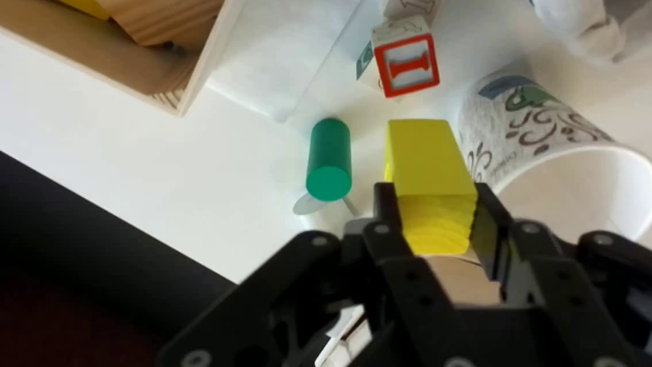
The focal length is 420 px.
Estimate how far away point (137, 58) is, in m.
0.238
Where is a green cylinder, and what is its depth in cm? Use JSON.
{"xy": [330, 155], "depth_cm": 25.9}
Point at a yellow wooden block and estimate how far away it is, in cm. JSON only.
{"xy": [421, 155], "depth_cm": 17.4}
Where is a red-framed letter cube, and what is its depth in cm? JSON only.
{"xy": [406, 65], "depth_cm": 21.3}
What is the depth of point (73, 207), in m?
0.672
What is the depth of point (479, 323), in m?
0.090
